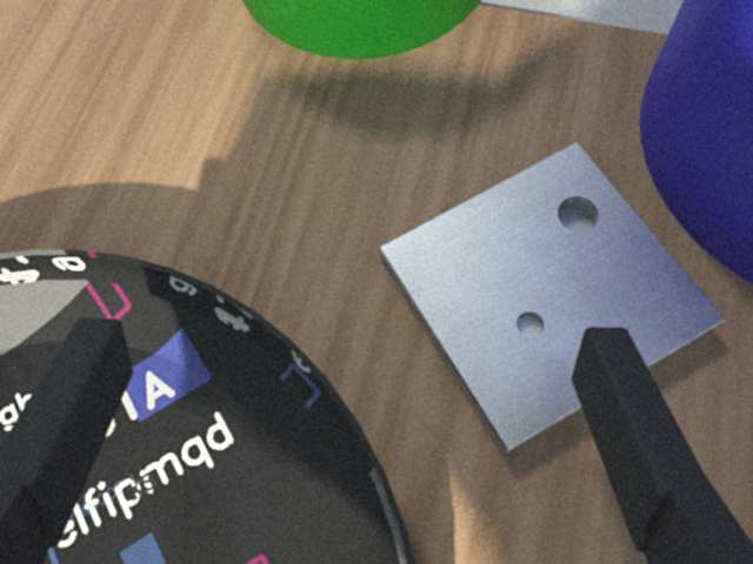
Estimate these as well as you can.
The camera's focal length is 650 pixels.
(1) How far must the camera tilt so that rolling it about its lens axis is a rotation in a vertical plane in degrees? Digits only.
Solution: 67
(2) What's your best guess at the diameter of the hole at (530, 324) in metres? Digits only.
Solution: 0.007
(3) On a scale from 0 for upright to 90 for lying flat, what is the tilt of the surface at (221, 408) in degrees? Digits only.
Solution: 90
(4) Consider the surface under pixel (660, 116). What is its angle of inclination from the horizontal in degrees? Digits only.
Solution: 89
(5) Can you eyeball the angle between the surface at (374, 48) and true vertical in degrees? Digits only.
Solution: 3
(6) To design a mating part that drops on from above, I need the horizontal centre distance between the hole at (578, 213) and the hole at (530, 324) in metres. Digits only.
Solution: 0.034
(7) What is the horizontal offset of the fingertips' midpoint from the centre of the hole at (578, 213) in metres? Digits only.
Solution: 0.070
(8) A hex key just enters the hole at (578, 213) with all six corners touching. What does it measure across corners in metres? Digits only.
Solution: 0.011
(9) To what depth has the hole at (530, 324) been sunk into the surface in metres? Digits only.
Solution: 0.003
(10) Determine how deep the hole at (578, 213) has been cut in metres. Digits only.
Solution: 0.006
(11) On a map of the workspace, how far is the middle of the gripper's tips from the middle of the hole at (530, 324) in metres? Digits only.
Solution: 0.043
